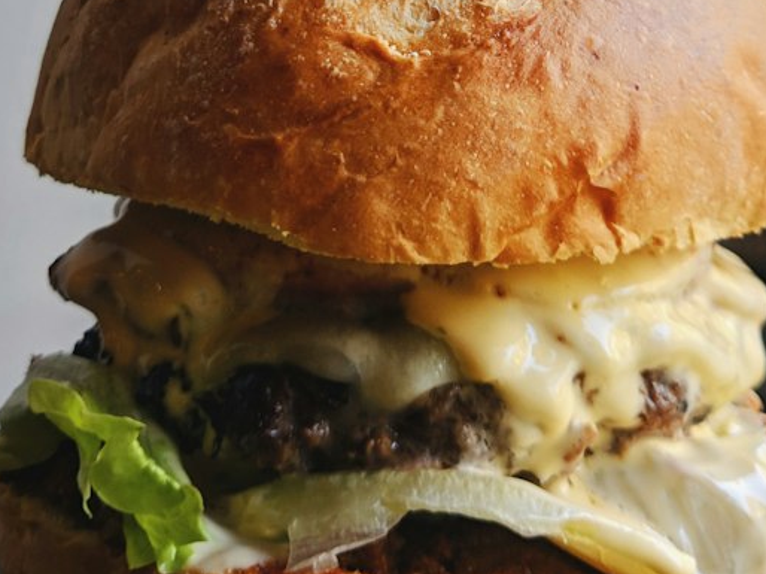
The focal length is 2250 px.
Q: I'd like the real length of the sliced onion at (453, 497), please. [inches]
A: I'd guess 2.4 inches.
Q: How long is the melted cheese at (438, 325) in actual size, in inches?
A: Best guess, 3.7 inches.
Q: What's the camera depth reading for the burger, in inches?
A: Roughly 11.6 inches from the viewpoint.
